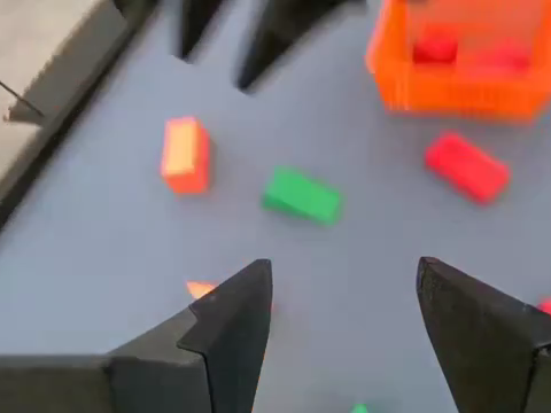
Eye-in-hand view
> What is the depth value of the point at (133, 179)?
About 37.5 centimetres.
> From where this photo was taken, how far away is the point at (499, 92)?
About 28.2 centimetres.
> what's the real distance the point at (316, 149) to the point at (289, 272)
About 11.8 centimetres.
> please estimate depth for the point at (278, 243)
About 30.2 centimetres.
